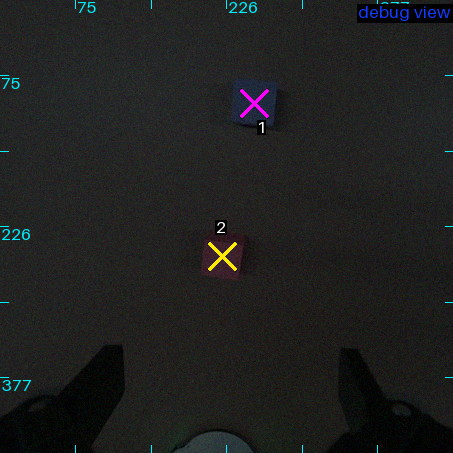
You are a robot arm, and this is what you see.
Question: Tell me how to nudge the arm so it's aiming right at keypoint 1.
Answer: right by 0.9 cm and up by 20.9 cm

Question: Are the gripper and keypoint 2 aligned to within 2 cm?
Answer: no

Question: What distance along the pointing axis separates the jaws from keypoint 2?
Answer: 40.5 cm

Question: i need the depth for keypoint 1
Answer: 51.3 cm

